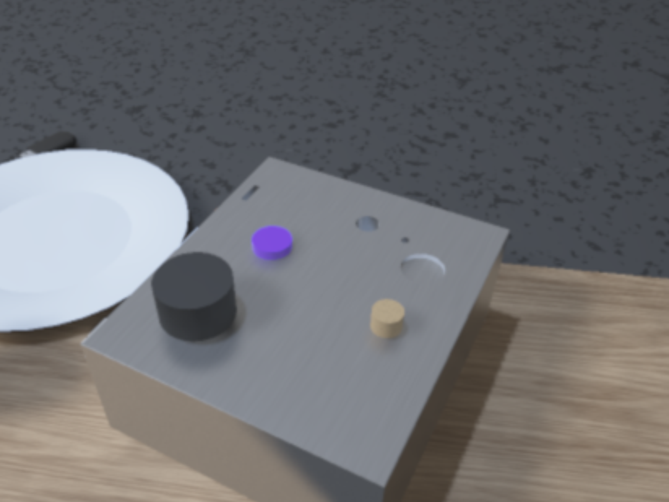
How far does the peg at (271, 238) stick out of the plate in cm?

About 0.6 centimeters

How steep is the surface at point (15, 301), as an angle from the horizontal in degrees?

About 17 degrees

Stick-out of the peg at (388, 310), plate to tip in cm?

About 1.2 centimeters

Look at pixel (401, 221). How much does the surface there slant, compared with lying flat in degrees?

About 0 degrees

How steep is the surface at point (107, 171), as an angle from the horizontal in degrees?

About 11 degrees

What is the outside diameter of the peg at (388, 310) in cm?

About 1.7 centimeters

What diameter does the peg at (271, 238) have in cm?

About 2.4 centimeters

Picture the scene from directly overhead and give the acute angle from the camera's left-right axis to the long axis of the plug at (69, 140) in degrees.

About 52 degrees

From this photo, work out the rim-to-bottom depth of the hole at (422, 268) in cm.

About 0.3 centimeters

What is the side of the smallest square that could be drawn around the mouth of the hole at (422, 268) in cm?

About 2.6 centimeters

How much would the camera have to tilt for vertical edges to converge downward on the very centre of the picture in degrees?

About 48 degrees

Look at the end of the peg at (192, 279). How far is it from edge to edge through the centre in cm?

About 4.3 centimeters

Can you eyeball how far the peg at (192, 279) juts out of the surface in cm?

About 2.5 centimeters

